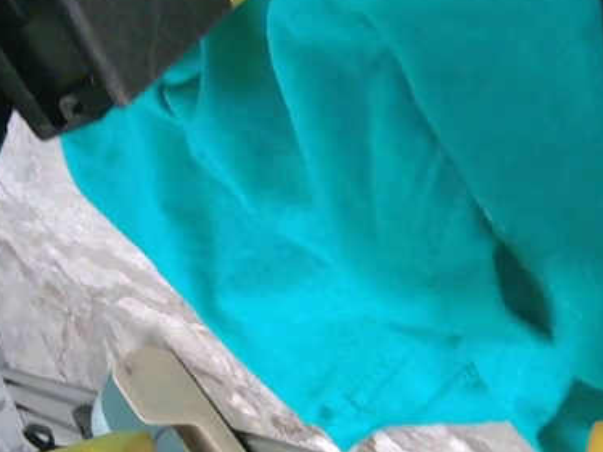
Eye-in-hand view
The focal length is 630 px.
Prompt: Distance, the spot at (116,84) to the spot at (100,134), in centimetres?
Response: Around 13.5 centimeters.

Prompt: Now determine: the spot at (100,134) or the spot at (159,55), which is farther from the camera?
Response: The spot at (100,134).

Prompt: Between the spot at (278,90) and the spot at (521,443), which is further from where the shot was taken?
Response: The spot at (521,443).

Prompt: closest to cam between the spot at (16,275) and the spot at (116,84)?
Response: The spot at (116,84).

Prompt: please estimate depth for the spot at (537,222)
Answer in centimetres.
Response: Around 11.8 centimeters.

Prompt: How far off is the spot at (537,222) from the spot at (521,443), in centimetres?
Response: Around 10.4 centimeters.

